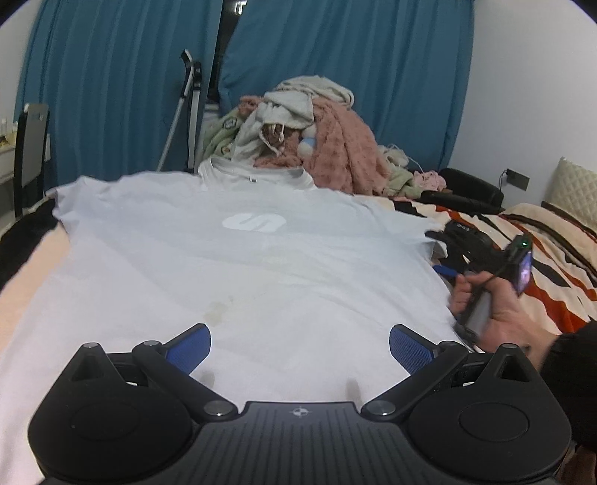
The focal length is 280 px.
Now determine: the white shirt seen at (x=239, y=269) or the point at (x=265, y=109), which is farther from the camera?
point at (x=265, y=109)
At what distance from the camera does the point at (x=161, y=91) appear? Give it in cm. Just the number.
118.1
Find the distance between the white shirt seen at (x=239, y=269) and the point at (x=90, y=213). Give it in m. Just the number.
0.312
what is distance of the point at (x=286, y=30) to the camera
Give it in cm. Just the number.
118.8
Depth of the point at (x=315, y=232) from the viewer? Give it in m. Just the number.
0.458
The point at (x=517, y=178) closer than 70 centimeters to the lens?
No
